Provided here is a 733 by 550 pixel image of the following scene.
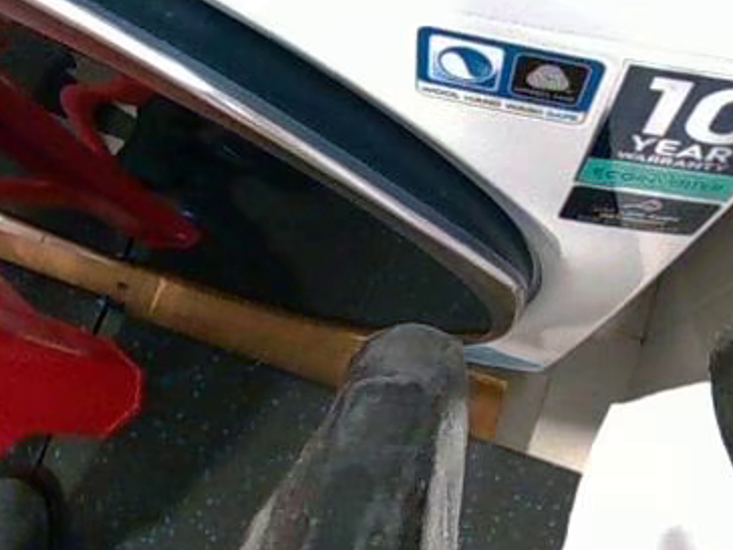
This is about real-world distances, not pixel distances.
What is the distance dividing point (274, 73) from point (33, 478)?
0.609 metres

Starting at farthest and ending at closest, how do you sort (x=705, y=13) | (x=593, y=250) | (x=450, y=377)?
(x=593, y=250) > (x=705, y=13) > (x=450, y=377)

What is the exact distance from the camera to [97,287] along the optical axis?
2.737 ft

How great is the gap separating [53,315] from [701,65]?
2.316 feet

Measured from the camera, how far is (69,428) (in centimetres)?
67.8

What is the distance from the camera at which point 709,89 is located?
20.3cm

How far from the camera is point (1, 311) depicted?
622mm

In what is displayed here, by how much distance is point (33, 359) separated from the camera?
60.9 centimetres

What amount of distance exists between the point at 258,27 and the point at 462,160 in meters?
0.077

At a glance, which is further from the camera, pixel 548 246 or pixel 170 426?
pixel 170 426

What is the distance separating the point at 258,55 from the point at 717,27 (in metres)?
0.118

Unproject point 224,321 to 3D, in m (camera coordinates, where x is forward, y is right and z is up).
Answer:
(0.784, -0.130, -0.045)

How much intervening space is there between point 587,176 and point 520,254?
5.7cm

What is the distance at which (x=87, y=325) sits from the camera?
30.13 inches

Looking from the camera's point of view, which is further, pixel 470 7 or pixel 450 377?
pixel 470 7

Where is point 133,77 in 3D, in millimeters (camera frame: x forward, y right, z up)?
(241, -64, 54)

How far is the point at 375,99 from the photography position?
0.242 meters

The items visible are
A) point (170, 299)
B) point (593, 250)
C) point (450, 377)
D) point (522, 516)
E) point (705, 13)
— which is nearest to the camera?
point (450, 377)

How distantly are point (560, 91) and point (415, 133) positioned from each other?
0.053 m

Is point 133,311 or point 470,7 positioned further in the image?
point 133,311

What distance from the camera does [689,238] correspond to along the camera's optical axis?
0.979 feet

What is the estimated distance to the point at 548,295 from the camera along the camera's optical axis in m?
0.385

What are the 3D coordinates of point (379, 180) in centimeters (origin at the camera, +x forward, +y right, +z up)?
(24.4, 0.5, 2.7)
